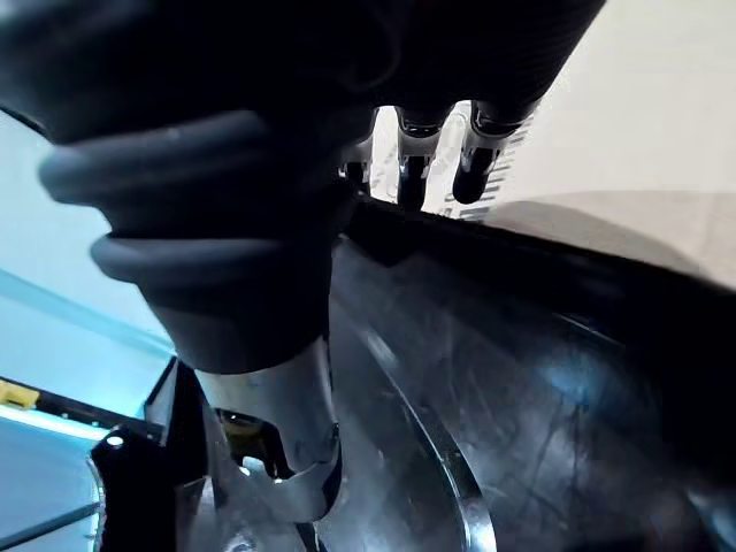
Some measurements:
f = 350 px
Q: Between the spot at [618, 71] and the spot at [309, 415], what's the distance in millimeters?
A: 163mm
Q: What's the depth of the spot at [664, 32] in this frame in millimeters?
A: 121mm
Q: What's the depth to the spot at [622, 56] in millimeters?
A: 131mm
